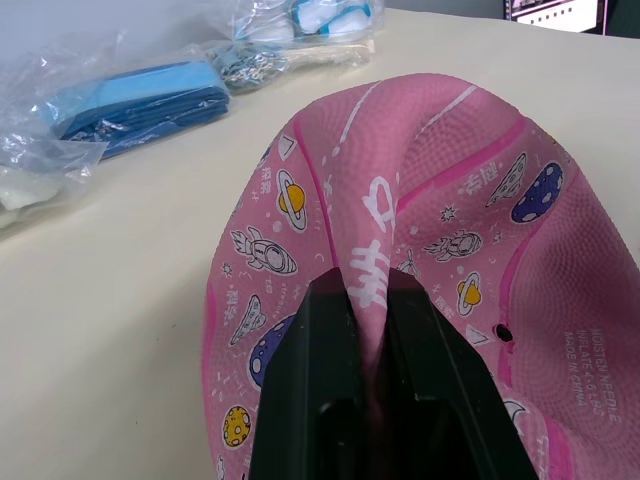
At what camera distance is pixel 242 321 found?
0.455ft

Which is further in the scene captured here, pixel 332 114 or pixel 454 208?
pixel 454 208

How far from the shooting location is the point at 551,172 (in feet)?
0.454

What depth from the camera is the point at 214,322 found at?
0.492 feet

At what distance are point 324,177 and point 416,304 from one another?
0.123 feet

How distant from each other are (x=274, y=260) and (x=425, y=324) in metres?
0.072

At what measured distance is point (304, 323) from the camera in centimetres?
6.5

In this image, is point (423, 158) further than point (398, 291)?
Yes

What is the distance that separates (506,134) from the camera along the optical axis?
12.1 cm

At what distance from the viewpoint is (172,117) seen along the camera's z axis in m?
0.453

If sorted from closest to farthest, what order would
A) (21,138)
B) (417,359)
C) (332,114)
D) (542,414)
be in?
(417,359) < (332,114) < (542,414) < (21,138)

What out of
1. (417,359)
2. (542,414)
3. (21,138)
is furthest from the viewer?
(21,138)

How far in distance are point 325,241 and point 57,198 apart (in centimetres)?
35.4

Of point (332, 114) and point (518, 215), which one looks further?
point (518, 215)

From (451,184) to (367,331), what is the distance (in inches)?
2.73

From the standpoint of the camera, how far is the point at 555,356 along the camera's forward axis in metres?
0.144

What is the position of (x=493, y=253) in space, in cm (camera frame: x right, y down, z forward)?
(6.4, 0.3, 15.0)

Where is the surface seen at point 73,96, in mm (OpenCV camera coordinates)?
(-268, -159, 418)

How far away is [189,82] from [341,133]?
43.8 centimetres

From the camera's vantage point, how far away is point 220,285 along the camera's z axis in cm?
15.0

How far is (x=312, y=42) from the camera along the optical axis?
58.3 cm

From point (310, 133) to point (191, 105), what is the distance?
40.5cm

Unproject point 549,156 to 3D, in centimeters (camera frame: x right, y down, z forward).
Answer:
(7.7, -3.0, 13.5)
